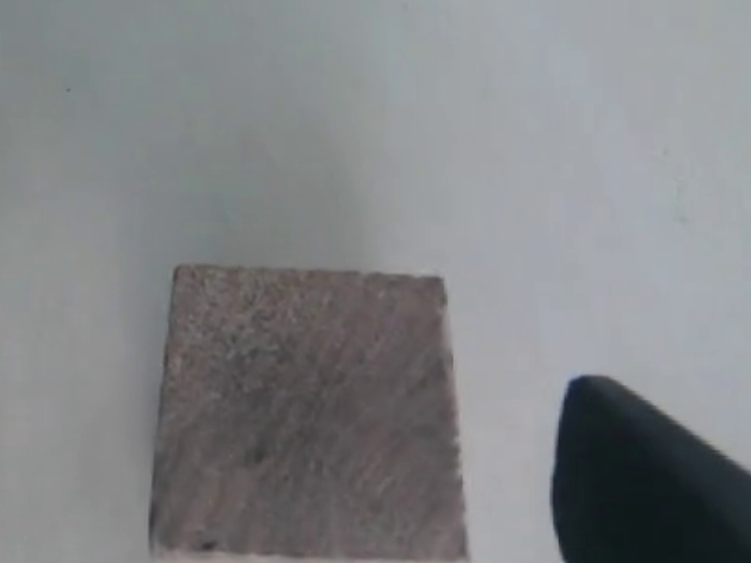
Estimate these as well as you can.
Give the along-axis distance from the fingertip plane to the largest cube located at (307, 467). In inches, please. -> 0.6 in.
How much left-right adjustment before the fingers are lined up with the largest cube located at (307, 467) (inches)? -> Right by 0.3 in.
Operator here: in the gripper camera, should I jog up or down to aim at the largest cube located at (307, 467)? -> Down.
